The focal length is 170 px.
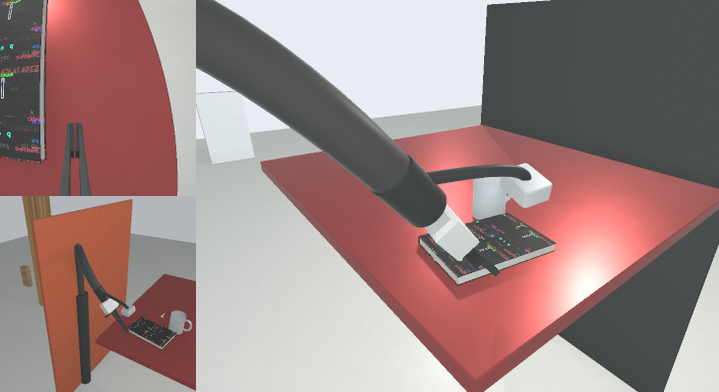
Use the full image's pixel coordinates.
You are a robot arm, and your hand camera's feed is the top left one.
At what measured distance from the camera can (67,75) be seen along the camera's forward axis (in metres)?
0.165

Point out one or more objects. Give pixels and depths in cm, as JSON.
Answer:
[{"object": "book", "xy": [2, 79], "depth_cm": 15.3}]

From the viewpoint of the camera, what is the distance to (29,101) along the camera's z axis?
0.149m

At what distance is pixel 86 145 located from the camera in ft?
0.520

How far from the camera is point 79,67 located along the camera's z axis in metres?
0.165

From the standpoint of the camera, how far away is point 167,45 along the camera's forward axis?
0.939 metres

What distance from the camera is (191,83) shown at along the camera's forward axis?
91.5 cm

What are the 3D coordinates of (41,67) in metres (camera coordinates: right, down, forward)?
(-0.057, -0.031, 0.159)

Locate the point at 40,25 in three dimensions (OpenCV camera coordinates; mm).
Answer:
(-58, -77, 155)

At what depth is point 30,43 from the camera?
15.4 cm

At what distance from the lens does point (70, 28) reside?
0.553 ft
